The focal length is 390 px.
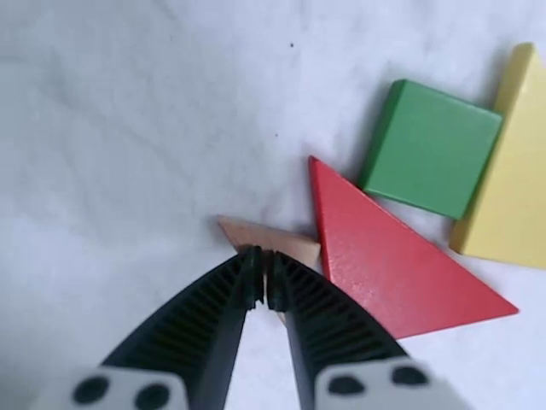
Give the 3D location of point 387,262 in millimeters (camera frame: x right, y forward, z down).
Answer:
(39, 127, 21)

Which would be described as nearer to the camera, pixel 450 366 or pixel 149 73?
pixel 149 73

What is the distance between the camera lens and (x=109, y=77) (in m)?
0.114

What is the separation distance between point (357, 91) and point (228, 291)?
72 mm

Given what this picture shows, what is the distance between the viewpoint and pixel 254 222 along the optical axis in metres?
0.128

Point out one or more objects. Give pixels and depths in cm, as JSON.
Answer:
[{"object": "yellow triangle", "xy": [512, 189], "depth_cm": 12.2}, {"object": "pale triangle", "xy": [273, 242], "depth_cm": 12.5}, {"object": "red triangle", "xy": [392, 266], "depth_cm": 12.8}, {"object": "green square", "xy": [431, 149], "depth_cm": 11.6}]

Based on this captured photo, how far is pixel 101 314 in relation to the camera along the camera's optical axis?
131 millimetres

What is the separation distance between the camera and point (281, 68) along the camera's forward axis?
0.385 feet

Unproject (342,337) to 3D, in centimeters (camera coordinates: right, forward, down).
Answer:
(1.7, 8.8, 3.1)

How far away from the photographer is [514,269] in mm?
144

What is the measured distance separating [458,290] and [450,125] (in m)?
0.056

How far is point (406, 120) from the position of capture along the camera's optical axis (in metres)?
0.114

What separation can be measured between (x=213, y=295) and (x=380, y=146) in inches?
2.54

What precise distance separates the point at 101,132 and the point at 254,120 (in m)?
0.046

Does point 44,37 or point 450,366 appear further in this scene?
point 450,366

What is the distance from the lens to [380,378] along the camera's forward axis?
7.3cm

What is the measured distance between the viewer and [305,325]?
91mm
